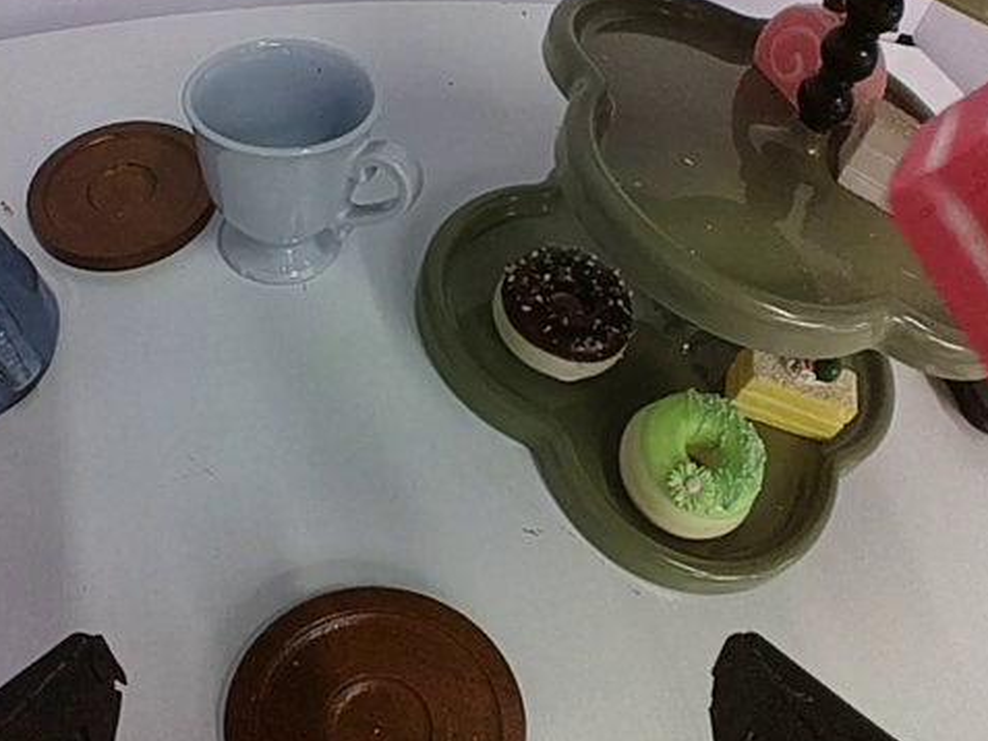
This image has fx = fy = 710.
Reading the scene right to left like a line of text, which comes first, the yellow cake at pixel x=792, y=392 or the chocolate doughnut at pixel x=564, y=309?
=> The yellow cake
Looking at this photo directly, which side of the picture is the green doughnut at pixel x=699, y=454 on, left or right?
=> Right
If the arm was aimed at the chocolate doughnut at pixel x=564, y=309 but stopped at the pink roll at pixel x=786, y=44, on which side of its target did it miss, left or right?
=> Right
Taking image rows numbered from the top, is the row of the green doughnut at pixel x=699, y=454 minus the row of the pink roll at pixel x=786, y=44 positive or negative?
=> Positive
